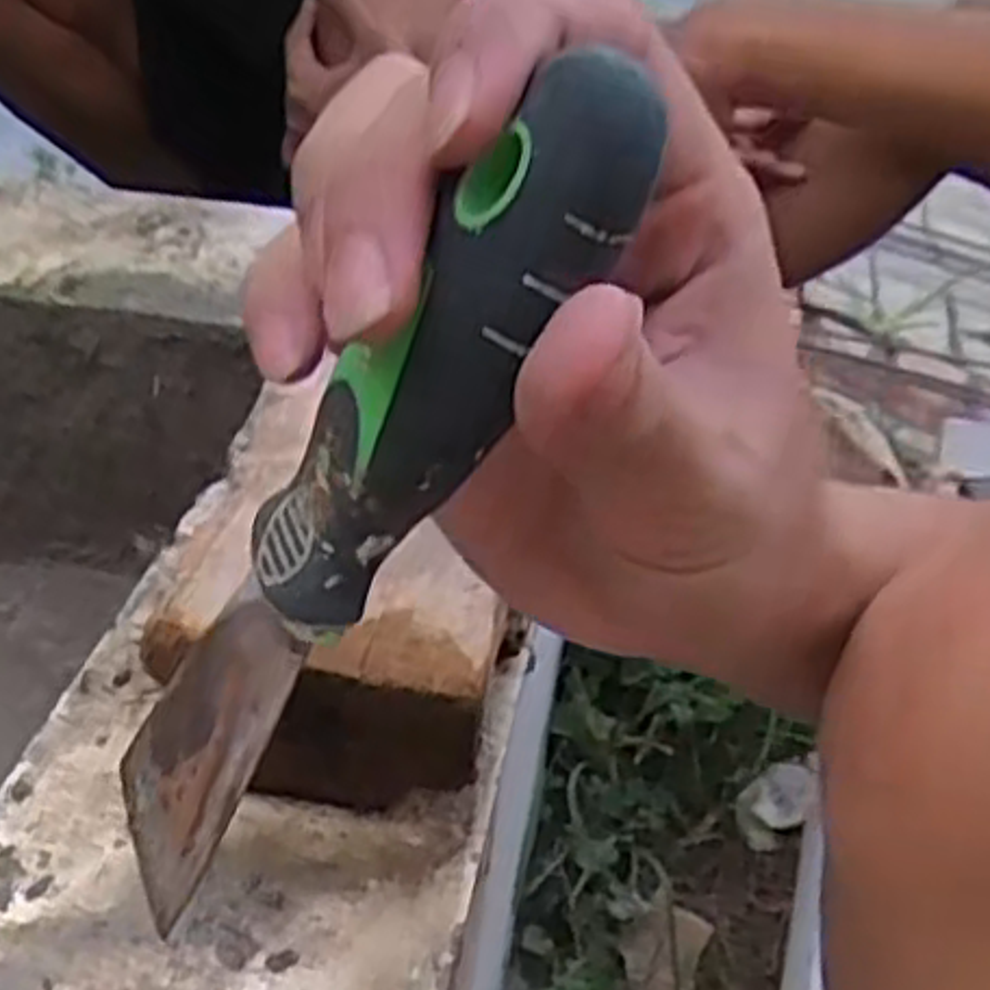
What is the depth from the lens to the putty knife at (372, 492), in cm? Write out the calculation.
Edge pixels: (635, 65), (131, 842)
Physical size across the view ≈ 16.7 cm
Size in pixels = √((635 − 131)² + (842 − 65)²) = 926 px
Focal length ≈ 1240 px
Depth = focal length × physical size / size in pixels = 1240 × 16.7 / 926 = 22.4 cm
